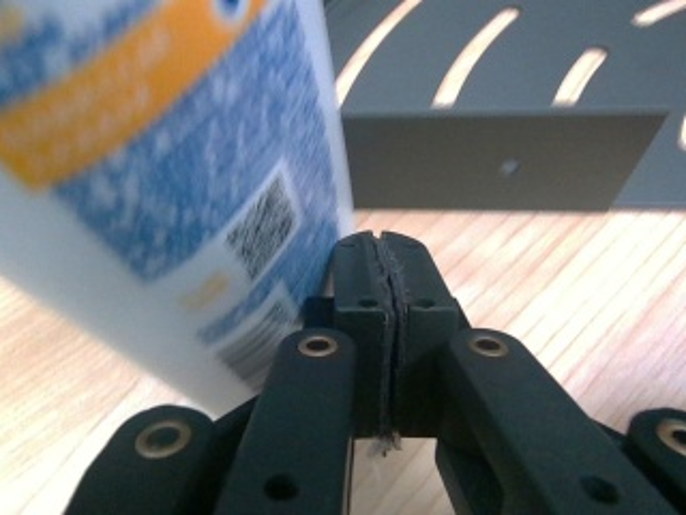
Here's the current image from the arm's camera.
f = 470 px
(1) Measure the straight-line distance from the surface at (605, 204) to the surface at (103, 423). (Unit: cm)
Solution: 15.6 cm
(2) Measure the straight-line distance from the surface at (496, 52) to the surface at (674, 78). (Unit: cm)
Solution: 6.1 cm
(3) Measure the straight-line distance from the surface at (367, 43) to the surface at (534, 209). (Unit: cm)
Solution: 10.3 cm
